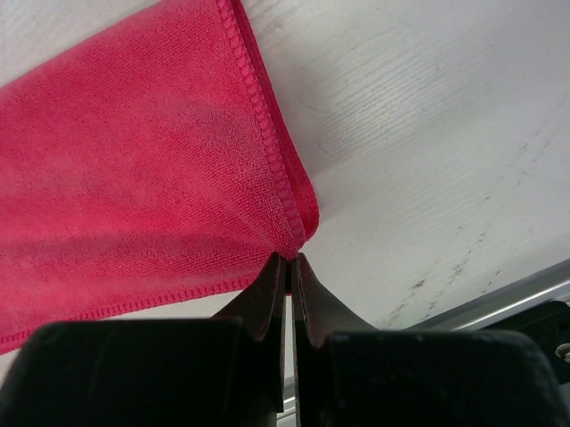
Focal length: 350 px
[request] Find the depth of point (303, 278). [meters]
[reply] approx. 0.11 meters
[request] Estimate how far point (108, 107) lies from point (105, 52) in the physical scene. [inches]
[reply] approx. 1 inch
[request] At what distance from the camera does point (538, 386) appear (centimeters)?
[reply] approx. 3 centimeters
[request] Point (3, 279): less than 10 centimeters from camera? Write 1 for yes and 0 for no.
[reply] 0
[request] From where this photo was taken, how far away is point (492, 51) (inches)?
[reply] approx. 6 inches
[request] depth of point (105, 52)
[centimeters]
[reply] approx. 16 centimeters
